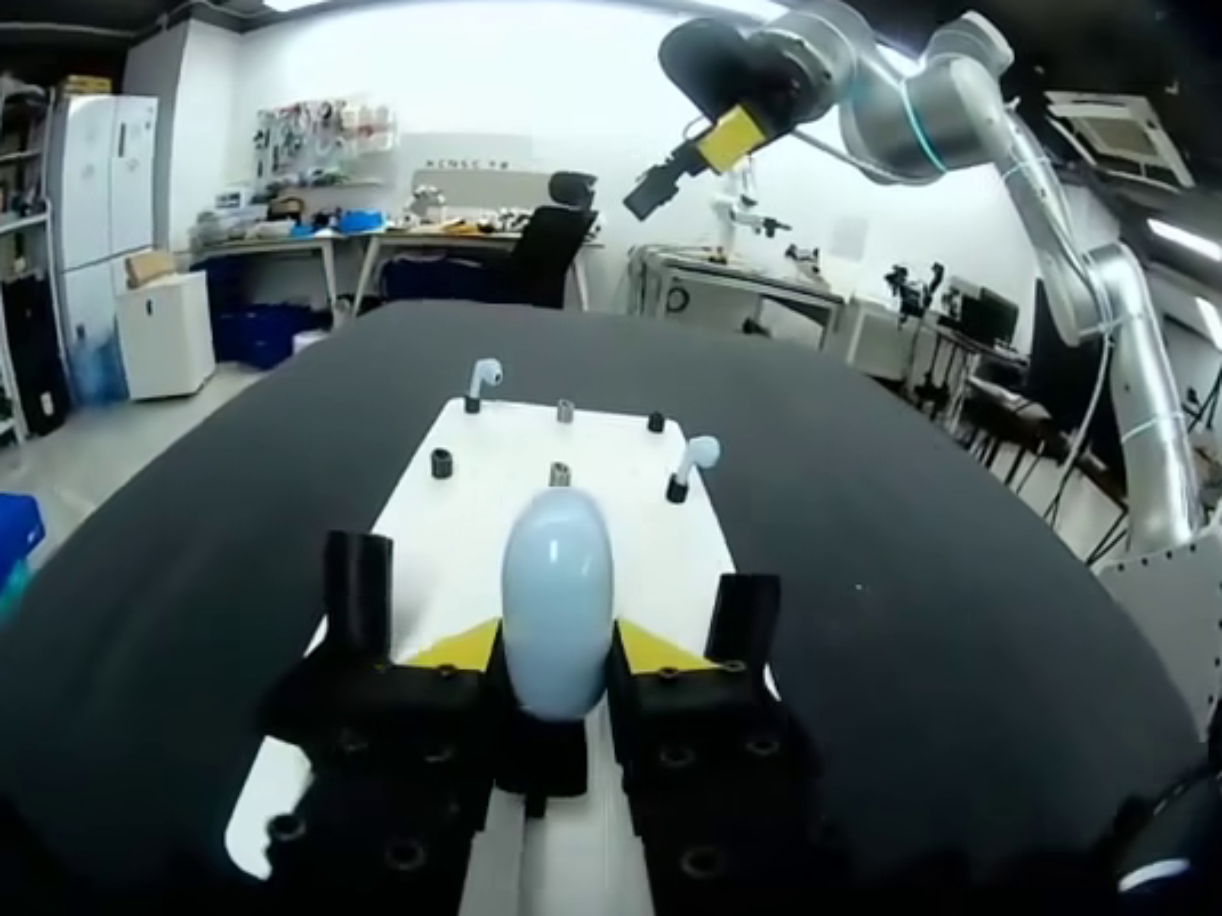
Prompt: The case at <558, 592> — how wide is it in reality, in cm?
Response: 2 cm

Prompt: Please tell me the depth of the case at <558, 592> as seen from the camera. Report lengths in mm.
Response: 92 mm

